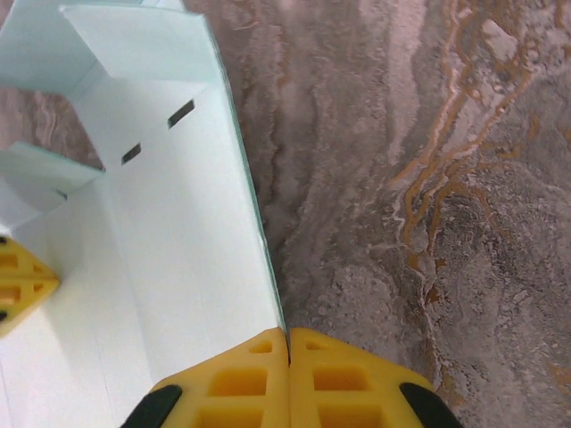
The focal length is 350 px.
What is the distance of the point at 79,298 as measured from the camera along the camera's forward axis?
0.212 metres

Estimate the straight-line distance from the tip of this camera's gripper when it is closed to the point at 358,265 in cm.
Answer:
6.4

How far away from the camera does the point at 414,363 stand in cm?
13.9

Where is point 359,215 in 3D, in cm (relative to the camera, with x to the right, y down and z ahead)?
(3.1, 0.0, 14.8)

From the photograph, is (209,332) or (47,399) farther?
(47,399)

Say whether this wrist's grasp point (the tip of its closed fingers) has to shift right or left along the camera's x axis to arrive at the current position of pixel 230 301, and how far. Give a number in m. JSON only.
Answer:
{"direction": "left", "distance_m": 0.027}

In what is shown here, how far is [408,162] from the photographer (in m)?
0.140

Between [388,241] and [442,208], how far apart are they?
0.025 metres

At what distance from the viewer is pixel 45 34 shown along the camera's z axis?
6.22 inches

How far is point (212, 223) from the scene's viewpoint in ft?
0.545

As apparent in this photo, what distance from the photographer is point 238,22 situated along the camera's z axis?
0.170 metres

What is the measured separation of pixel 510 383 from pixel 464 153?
8.7 cm

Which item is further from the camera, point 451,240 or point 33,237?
point 33,237

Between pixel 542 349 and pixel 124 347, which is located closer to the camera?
pixel 542 349

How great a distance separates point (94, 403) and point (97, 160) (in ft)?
0.481

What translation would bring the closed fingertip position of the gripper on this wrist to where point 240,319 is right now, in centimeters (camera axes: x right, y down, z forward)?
(-2.2, 1.2, 6.4)

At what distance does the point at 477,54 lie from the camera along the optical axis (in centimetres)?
13.1

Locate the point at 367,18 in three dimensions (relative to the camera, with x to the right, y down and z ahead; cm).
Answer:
(3.4, -8.3, 14.6)

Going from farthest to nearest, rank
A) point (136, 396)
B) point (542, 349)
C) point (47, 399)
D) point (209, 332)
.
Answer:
1. point (47, 399)
2. point (136, 396)
3. point (209, 332)
4. point (542, 349)

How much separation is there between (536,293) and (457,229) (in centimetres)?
3.4

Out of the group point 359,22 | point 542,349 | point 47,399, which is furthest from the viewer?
point 47,399

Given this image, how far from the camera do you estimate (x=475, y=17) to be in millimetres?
131

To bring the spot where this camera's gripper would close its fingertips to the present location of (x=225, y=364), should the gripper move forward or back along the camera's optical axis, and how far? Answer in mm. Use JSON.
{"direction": "back", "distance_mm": 21}

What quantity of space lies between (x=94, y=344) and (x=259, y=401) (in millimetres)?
192

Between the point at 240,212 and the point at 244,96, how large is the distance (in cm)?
5.8

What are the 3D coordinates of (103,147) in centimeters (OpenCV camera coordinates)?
(-10.5, -3.8, 19.8)

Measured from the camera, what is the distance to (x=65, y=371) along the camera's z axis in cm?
21.8
